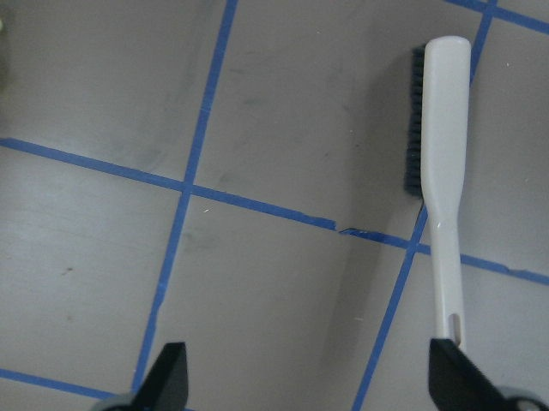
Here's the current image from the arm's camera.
I'd like the distance from the camera to the spot at pixel column 236, row 306.
A. 42 cm B. 28 cm C. 19 cm
A. 42 cm
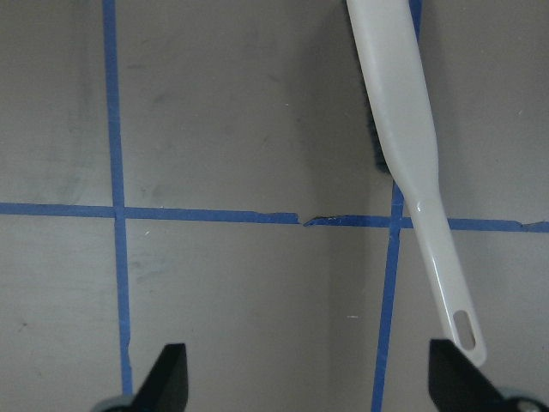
I'd like the distance from the camera to the spot at pixel column 456, row 274.
A. 28 cm B. 41 cm
A. 28 cm
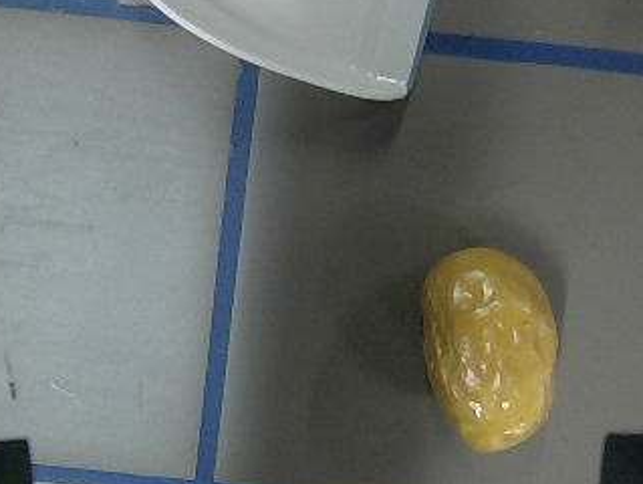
I'd like the distance from the camera to the spot at pixel column 125, row 150.
A. 82 cm B. 44 cm
B. 44 cm
